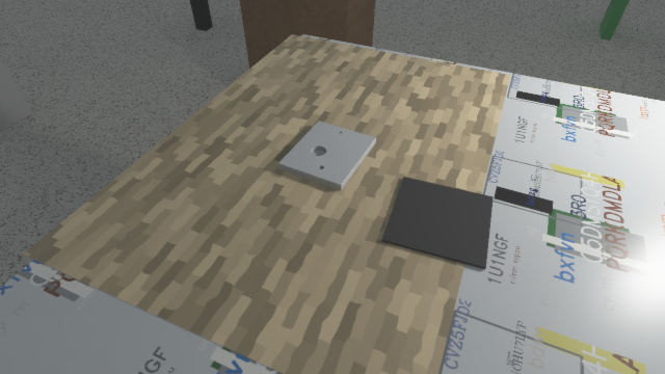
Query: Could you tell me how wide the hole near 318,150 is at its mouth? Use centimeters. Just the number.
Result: 2.1
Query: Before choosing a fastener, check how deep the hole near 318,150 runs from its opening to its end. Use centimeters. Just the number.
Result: 0.7
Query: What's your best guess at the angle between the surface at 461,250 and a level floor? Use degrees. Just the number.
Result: 0
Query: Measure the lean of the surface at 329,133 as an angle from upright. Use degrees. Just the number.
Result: 90
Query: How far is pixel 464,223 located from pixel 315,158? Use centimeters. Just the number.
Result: 20.4
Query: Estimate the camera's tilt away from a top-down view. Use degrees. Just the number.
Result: 47
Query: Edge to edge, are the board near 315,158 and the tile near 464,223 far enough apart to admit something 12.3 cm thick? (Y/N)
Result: N
